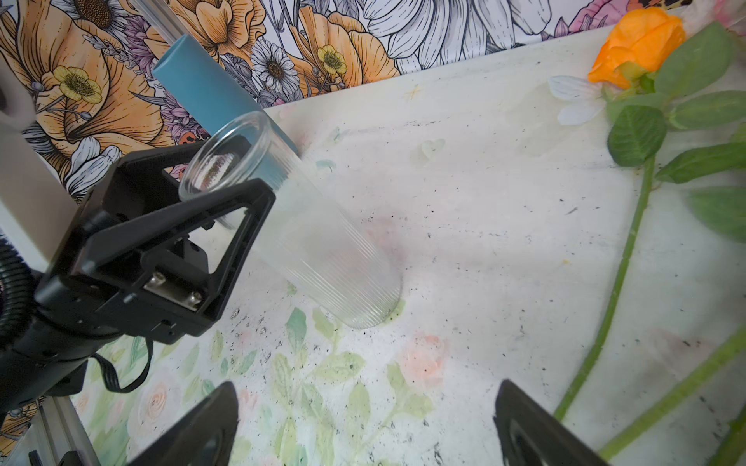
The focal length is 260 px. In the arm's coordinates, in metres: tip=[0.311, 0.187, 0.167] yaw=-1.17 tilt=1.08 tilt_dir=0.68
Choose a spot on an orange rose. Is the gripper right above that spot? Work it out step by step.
Orange rose: at (649, 34)
Where the gripper would land: (453, 406)
Offset right in the image: about 0.227 m
Offset up in the image: about 0.275 m
Image right, in the arm's axes = (cos(yaw), sin(yaw)) = (cos(-1.17), sin(-1.17)) = (0.390, -0.921)
Image up, in the arm's axes = (-sin(yaw), cos(yaw)) = (0.921, 0.390)
Move = offset right * image right + offset up * image up = 0.227 * (0.390, -0.921) + 0.275 * (0.921, 0.390) = (0.342, -0.102) m
Target = tip + move = (0.311, 0.187) + (0.342, -0.102) = (0.653, 0.085) m
Distance to move = sqrt(0.342^2 + (-0.102)^2) = 0.357 m
Lined up (within 0.02 m)? 0.357 >= 0.02, so no
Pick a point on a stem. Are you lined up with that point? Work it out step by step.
Stem: at (591, 358)
Where the gripper would land: (453, 406)
Offset right in the image: about 0.105 m
Offset up in the image: about 0.029 m
Image right, in the arm's axes = (cos(yaw), sin(yaw)) = (cos(-1.17), sin(-1.17)) = (0.390, -0.921)
Image up, in the arm's axes = (-sin(yaw), cos(yaw)) = (0.921, 0.390)
Move = offset right * image right + offset up * image up = 0.105 * (0.390, -0.921) + 0.029 * (0.921, 0.390) = (0.068, -0.085) m
Target = tip + move = (0.311, 0.187) + (0.068, -0.085) = (0.379, 0.102) m
Distance to move = sqrt(0.068^2 + (-0.085)^2) = 0.109 m
Lined up (within 0.02 m)? 0.109 >= 0.02, so no
